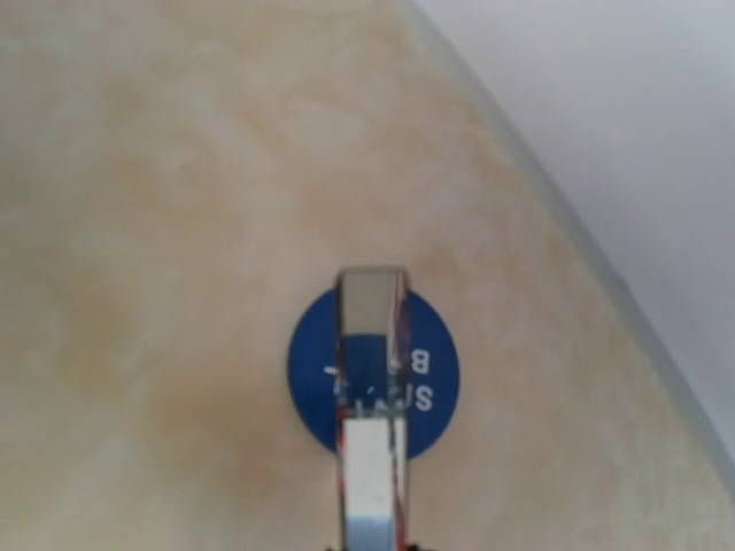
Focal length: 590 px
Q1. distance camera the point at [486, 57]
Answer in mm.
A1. 211 mm

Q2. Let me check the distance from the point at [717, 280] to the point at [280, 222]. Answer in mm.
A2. 160 mm

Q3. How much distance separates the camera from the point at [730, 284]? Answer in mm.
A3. 194 mm

